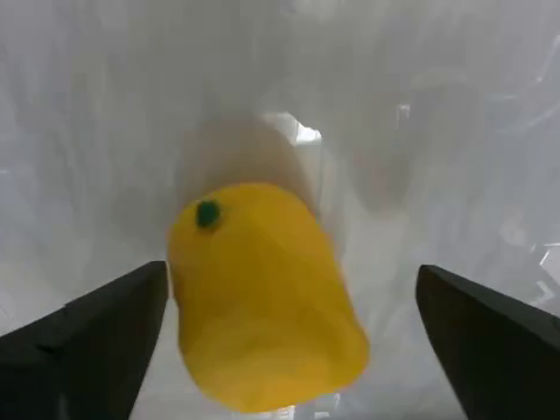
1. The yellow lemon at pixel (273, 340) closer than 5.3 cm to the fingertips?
Yes
